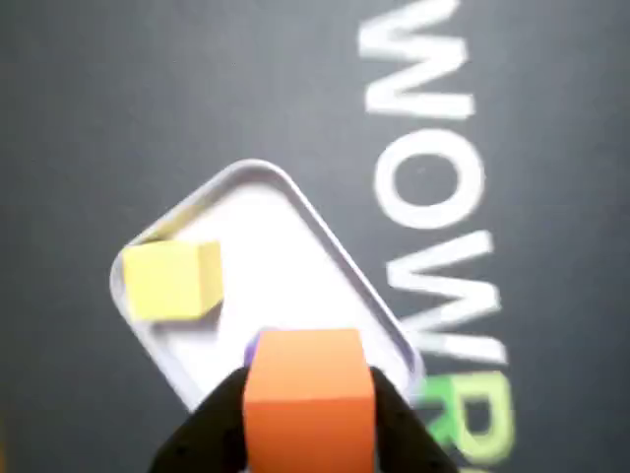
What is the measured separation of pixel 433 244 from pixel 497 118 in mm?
57

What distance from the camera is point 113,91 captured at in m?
0.148

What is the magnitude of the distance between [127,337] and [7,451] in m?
0.083

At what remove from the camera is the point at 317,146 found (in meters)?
0.143

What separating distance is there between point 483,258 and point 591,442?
9.0cm

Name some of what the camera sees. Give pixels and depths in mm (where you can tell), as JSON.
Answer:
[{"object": "tray", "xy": [295, 207], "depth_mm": 147}, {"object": "orange block", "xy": [308, 394]}]

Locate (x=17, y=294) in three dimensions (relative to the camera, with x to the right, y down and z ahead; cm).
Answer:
(-13.0, 2.3, 14.9)

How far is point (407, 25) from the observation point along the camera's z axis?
14.3 cm

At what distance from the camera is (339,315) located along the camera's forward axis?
0.148 meters

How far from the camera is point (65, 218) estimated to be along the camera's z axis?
14.9cm

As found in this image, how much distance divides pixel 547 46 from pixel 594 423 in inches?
6.15

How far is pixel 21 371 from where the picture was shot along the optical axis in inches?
5.89

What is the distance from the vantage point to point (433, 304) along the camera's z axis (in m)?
0.141

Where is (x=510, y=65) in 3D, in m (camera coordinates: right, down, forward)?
(0.080, -0.071, 0.139)

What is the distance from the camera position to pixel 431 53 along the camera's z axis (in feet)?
0.463
